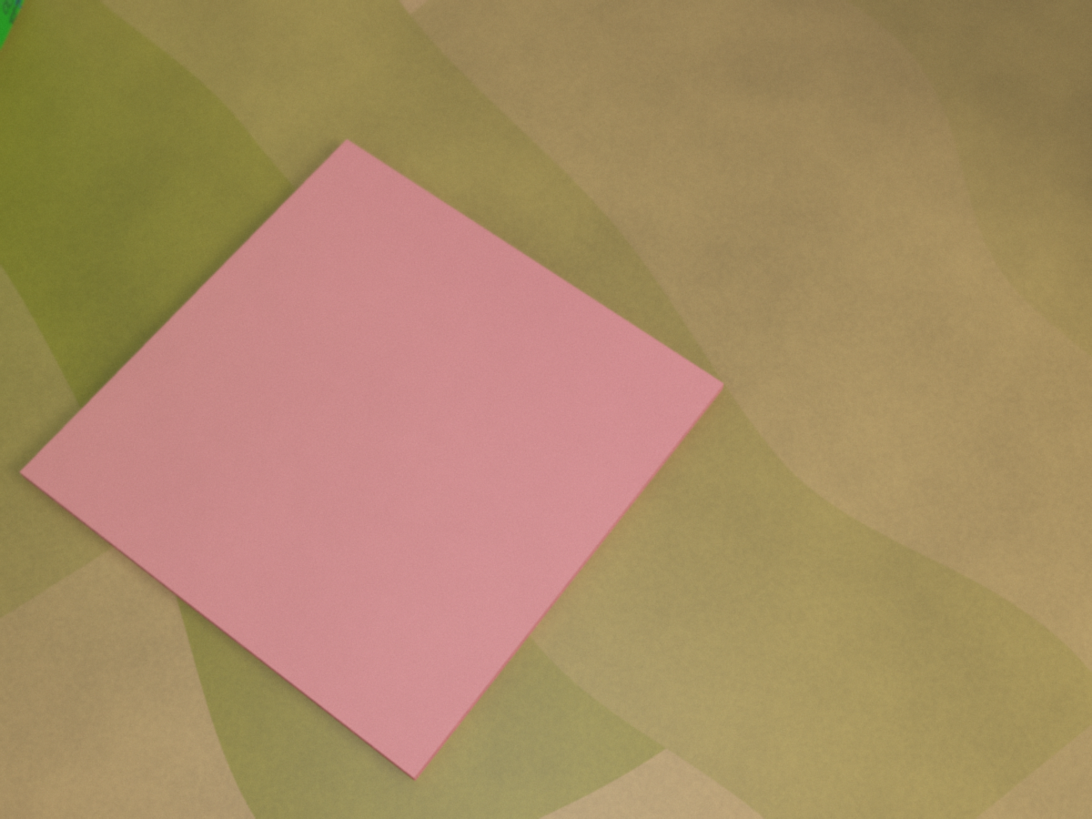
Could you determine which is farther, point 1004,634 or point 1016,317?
point 1016,317

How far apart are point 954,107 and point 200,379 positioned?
143 millimetres

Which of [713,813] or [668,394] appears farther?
[668,394]

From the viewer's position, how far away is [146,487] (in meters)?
0.246

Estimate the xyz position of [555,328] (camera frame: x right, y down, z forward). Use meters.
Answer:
(0.002, -0.014, 0.259)

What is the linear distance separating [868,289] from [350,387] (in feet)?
0.295

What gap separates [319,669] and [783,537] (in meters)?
0.075

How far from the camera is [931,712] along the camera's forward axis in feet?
0.764

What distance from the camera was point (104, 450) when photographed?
0.815 ft

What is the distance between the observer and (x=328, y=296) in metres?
0.261

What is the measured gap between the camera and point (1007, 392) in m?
0.257

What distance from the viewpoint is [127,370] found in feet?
0.836

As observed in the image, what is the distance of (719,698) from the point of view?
0.234 metres

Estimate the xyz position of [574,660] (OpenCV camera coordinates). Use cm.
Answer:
(0.4, 3.8, 23.6)

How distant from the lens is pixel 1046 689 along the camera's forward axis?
0.770 feet

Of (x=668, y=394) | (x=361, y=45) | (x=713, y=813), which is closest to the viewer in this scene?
(x=713, y=813)

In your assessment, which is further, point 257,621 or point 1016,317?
point 1016,317

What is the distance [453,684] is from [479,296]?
0.221 feet

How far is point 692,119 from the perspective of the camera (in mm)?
280

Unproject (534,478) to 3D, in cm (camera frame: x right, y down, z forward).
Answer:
(-0.2, 1.1, 24.7)

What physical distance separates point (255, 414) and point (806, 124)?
0.112m

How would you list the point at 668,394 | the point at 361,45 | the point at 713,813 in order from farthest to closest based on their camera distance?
the point at 361,45 → the point at 668,394 → the point at 713,813

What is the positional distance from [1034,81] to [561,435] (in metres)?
0.114
